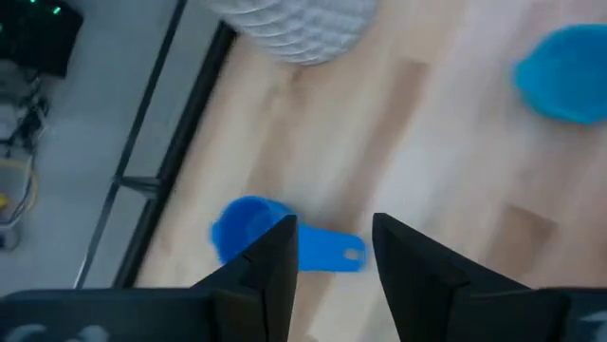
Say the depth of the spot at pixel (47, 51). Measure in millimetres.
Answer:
2097 mm
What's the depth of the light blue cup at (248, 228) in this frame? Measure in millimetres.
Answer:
283 mm
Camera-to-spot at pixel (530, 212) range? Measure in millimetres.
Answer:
220 mm
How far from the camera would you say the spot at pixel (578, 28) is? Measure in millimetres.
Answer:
196 mm
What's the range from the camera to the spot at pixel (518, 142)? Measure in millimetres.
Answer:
230 mm
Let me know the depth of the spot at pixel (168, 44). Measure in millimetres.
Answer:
1805 mm
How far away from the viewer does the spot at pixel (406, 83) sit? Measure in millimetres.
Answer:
274 mm
